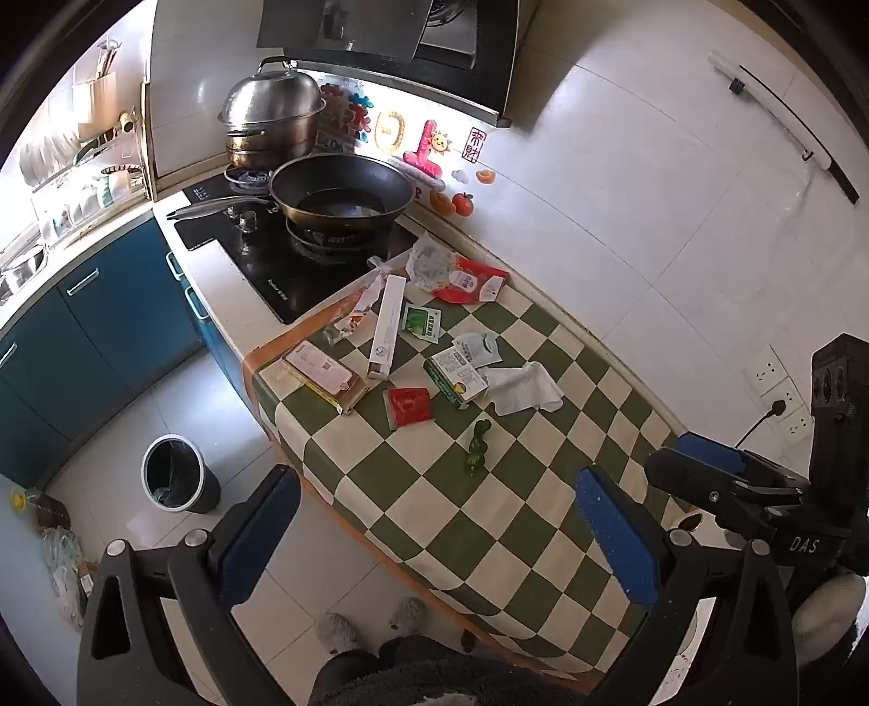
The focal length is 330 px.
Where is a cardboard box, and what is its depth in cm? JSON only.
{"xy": [451, 371], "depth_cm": 57.6}
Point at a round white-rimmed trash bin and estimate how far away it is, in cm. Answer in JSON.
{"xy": [179, 481], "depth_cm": 85.5}
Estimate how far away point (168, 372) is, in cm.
112.5
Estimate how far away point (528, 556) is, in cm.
44.8
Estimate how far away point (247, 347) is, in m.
0.518
